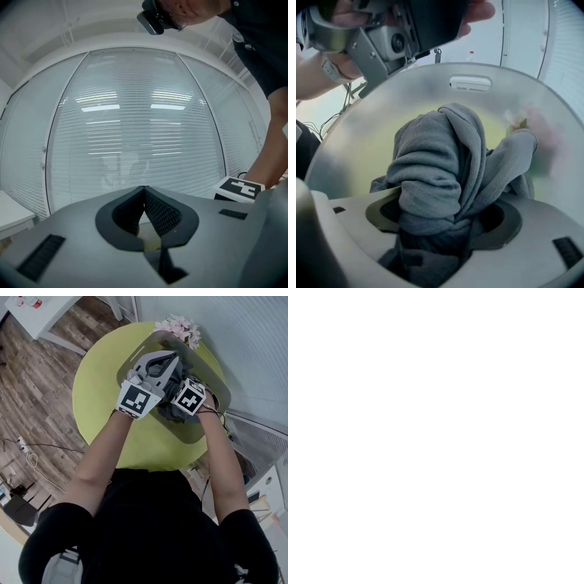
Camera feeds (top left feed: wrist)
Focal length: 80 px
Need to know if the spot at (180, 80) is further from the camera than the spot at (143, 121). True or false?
True.

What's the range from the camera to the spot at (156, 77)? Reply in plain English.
About 21.7 inches from the camera.

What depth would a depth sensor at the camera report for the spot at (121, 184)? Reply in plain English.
The camera is 14.0 inches from the spot at (121, 184).

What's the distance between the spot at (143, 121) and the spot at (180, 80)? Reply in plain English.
It comes to 20.8 inches.

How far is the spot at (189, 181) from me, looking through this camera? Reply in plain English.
Roughly 15.2 inches from the viewpoint.

